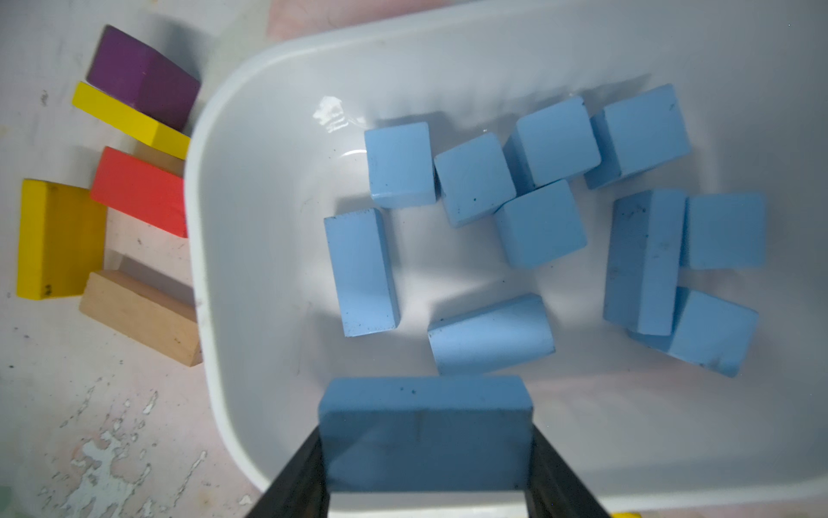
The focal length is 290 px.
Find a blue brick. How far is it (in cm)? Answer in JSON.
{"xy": [355, 231], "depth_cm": 15.0}
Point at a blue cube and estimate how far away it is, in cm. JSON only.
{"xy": [639, 126], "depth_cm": 12.7}
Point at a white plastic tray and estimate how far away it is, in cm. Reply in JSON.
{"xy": [748, 71], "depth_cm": 11.7}
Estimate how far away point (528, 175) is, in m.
0.13
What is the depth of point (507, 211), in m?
0.13
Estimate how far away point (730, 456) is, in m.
0.10
